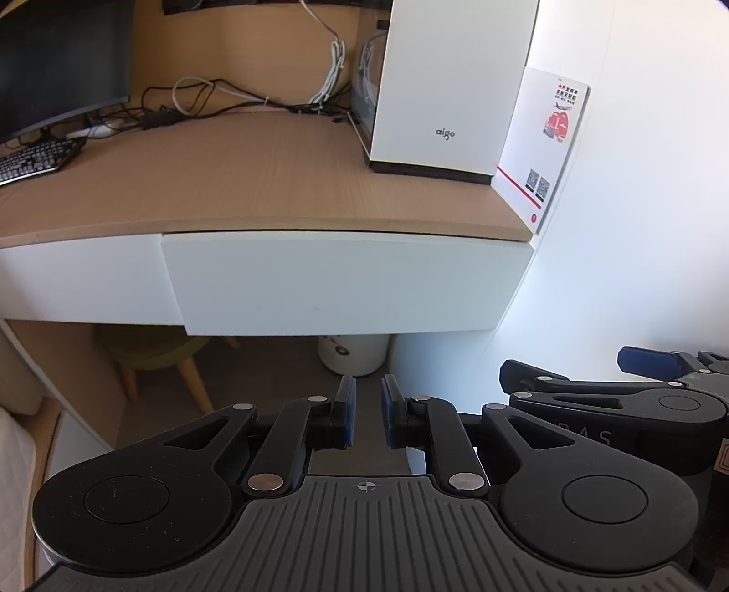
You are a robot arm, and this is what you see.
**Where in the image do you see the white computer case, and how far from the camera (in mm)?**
<446, 81>, 378mm

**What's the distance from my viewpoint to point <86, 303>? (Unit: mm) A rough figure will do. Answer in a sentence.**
The z-distance from the camera to point <86, 303> is 371mm.

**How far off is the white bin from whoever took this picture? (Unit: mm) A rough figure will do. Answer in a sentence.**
The scene depth at the white bin is 985mm.

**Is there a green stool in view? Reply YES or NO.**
YES

